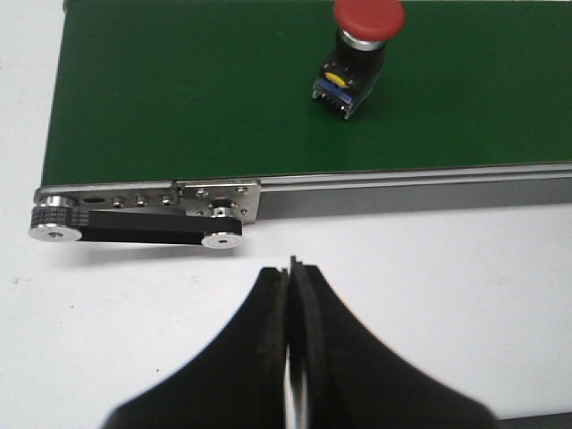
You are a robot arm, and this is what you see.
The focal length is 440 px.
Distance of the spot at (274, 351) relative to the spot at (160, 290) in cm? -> Roughly 24.4 centimetres.
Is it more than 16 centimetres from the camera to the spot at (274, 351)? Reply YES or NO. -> NO.
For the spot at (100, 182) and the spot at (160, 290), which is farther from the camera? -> The spot at (160, 290).
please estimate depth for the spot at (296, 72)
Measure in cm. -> Roughly 31.3 centimetres.
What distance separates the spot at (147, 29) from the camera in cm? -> Roughly 31.6 centimetres.
